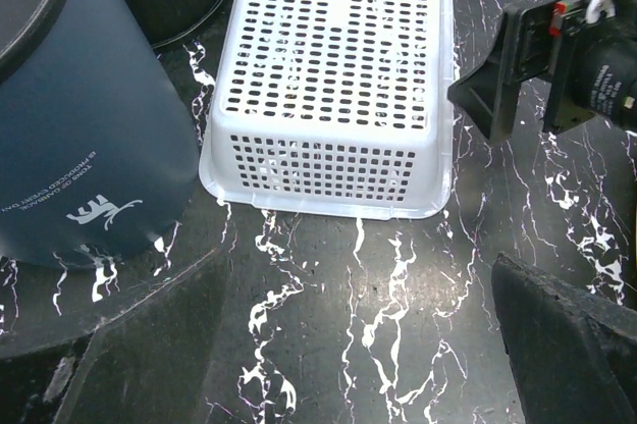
Prompt: Would cropping away the right half of this picture keep the part of the dark round bin at (68, 140) in view? Answer in JSON.
Response: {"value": "yes"}

Prompt: If the camera rolled a full turn around its lens axis, which side of the image would the dark round bin at (68, 140) be on, left or right? Answer in JSON.
Response: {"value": "left"}

